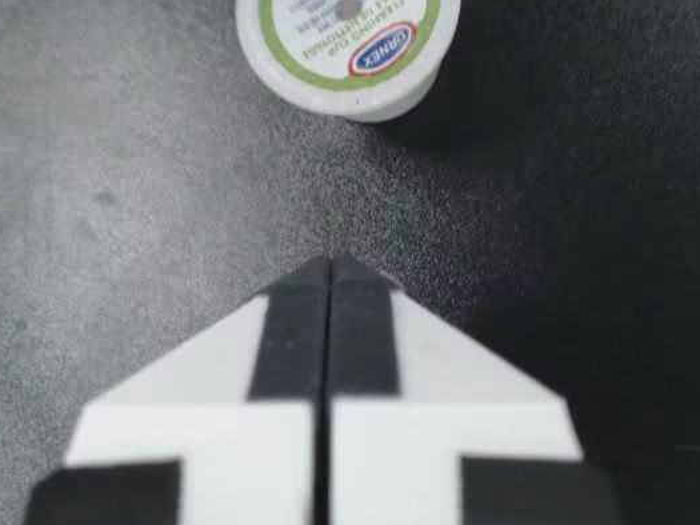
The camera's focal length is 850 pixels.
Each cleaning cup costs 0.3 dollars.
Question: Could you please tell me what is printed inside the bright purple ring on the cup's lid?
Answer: The ring is actually green; it surrounds printed text and a logo.

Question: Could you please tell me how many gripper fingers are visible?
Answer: Two gripper fingers.

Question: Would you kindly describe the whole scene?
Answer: A small white cup with a green-ringed label lies on a dark, speckled surface, partly cut off by the top of the photo. A black and white gripper with its two fingers together reaches in from the bottom. The left side of the surface is brighter, while the right side is in shadow.

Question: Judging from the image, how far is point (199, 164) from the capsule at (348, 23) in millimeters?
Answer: 59mm

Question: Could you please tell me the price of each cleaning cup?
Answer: Each cleaning cup costs 0.3 dollars.

